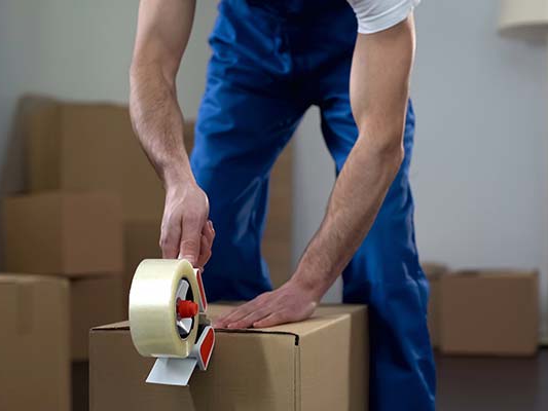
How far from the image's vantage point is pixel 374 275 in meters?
1.56

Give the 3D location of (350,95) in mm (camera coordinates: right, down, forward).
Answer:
(124, -180, 1558)

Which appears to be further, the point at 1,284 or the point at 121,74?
the point at 121,74

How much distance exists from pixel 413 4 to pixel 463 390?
1.80 m

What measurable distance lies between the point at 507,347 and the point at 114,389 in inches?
110

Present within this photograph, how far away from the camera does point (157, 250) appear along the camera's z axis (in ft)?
11.7

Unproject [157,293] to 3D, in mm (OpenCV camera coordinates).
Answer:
(-125, 95, 1033)

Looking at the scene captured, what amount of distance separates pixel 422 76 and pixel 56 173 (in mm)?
1685

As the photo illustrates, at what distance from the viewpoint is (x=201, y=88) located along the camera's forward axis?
4.22m

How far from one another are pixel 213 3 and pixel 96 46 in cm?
70

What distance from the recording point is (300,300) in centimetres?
132

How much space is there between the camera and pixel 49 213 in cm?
317

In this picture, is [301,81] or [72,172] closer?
[301,81]

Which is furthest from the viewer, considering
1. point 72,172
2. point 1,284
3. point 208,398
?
point 72,172

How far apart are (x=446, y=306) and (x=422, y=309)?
2.23 meters

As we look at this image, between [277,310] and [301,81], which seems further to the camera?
[301,81]

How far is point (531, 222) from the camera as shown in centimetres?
416

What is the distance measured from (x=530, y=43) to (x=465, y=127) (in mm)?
446

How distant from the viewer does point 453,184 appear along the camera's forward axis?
167 inches

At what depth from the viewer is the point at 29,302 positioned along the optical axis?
228 centimetres

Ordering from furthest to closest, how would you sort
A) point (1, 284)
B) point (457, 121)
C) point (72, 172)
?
point (457, 121) → point (72, 172) → point (1, 284)

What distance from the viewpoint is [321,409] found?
119 cm

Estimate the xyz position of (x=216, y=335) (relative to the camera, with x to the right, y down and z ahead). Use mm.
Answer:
(-69, 156, 1148)
